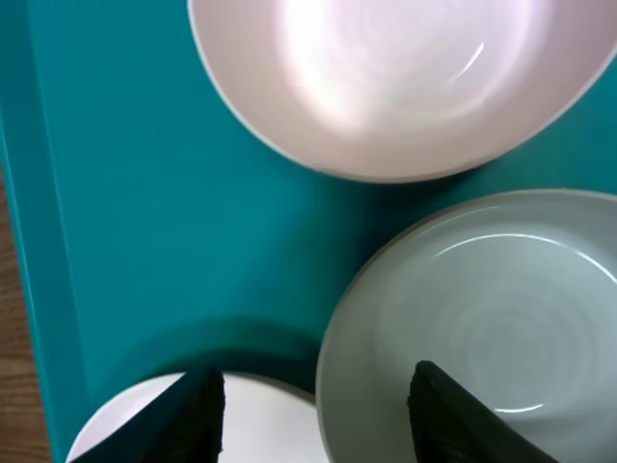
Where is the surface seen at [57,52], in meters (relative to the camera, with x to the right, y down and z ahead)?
(-0.120, -0.086, 0.199)

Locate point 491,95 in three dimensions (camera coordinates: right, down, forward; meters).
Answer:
(0.062, -0.046, 0.140)

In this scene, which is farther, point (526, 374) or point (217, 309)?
point (217, 309)

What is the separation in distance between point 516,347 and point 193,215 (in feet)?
0.464

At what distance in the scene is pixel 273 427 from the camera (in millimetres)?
181

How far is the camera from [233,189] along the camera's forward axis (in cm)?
18.2

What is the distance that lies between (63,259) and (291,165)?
0.128 m

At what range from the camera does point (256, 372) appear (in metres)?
0.188

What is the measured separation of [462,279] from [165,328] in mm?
136

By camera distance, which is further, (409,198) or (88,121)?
(88,121)

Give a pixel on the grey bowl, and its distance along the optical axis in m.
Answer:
(525, 320), 0.146 m

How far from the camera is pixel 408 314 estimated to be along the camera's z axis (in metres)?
0.152

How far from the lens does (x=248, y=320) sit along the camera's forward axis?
0.186m

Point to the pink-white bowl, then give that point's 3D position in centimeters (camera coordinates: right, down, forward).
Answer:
(396, 77), at (3.2, -5.6, 15.1)

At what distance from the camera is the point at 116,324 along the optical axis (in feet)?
0.678

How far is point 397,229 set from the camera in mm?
163

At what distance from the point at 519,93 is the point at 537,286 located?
2.57 inches

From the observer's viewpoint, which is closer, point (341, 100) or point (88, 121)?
point (341, 100)

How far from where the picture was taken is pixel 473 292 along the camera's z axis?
0.148 m
